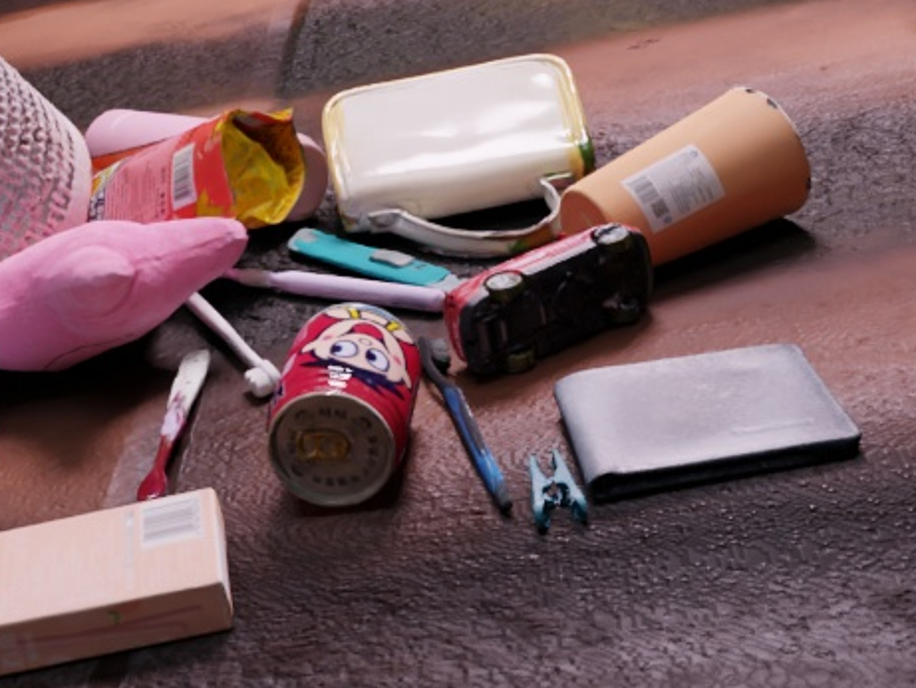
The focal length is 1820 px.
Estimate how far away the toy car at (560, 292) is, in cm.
94.9
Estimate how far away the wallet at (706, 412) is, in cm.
83.2
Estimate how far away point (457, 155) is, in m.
1.113
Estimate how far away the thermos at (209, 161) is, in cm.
124.8
